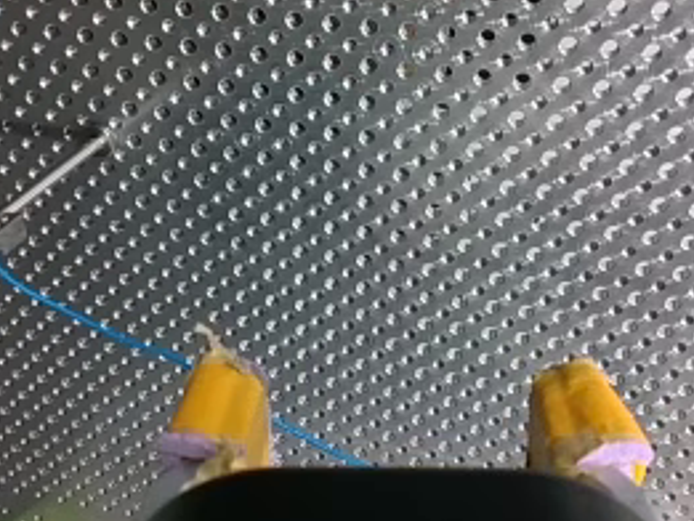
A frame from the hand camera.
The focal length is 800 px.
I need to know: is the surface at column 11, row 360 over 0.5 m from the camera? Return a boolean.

True

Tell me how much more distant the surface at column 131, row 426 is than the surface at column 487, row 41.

0.209 m

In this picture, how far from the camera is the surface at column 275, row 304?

0.519 m

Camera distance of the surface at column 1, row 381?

0.618 m

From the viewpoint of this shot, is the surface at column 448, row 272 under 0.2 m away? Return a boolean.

False

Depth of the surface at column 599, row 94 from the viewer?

0.399 m

